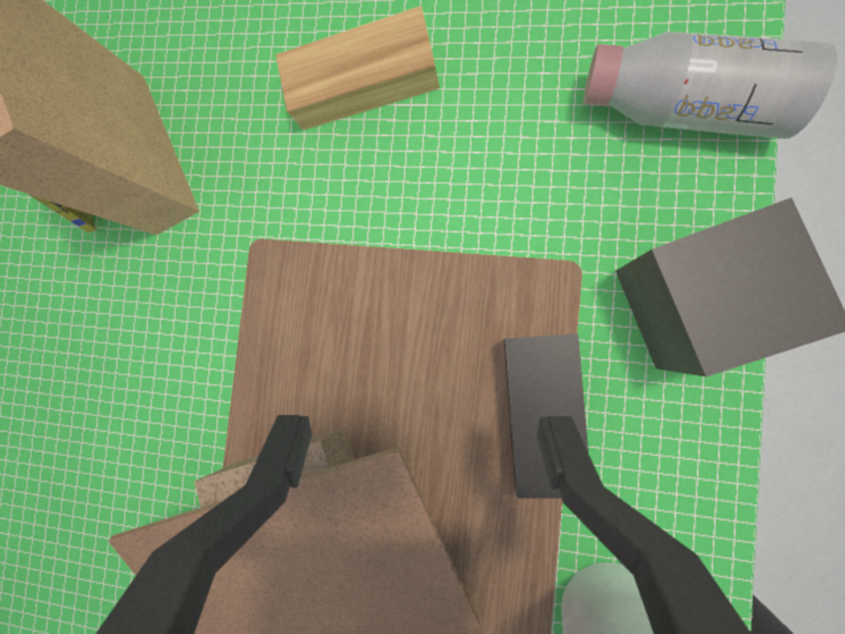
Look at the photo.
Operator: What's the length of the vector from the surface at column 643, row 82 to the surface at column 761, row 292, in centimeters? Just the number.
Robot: 12.2
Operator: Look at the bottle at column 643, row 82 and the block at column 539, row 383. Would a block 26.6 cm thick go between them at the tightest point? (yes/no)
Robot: no
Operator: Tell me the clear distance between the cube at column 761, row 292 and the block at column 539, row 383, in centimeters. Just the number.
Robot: 3.8
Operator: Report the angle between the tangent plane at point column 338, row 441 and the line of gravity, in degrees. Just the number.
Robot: 0
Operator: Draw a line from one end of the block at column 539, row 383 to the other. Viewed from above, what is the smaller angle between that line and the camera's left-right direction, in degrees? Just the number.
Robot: 86
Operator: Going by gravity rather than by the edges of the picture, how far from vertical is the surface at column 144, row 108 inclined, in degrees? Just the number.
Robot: 0
